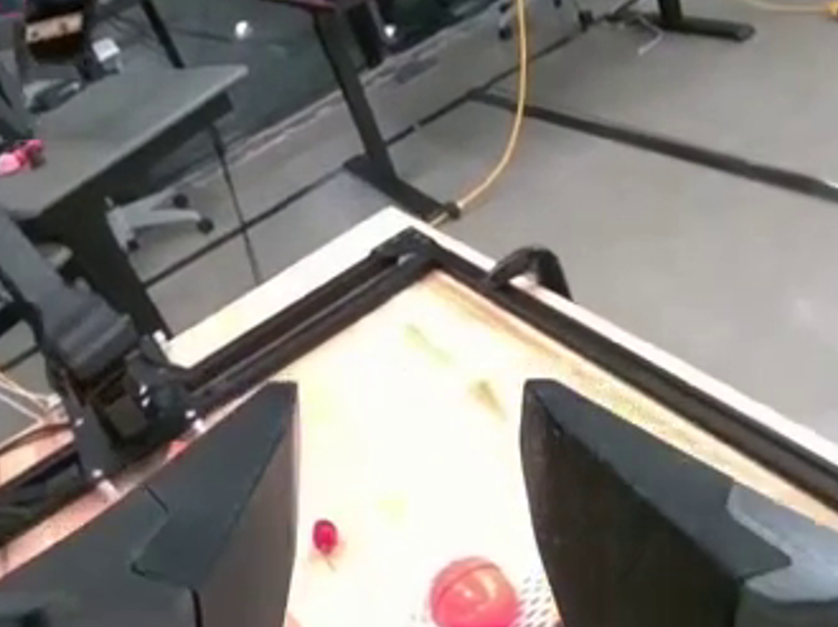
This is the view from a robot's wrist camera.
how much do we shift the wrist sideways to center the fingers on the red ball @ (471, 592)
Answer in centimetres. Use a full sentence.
The TCP must translate sideways to align with the red ball @ (471, 592), by 6.7cm right.
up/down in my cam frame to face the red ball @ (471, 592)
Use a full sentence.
Pointing the TCP at the red ball @ (471, 592) means moving it in the image down.
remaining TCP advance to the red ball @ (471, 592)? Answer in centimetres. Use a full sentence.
The forward distance from the fingertips along the gripper's pointing direction to the red ball @ (471, 592) is 31.4cm.
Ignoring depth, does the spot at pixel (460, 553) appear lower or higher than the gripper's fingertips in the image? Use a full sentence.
In the image, the spot at pixel (460, 553) appears lower than the gripper's fingertips.
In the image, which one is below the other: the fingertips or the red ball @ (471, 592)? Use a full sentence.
The red ball @ (471, 592) appears below the fingertips in the image.
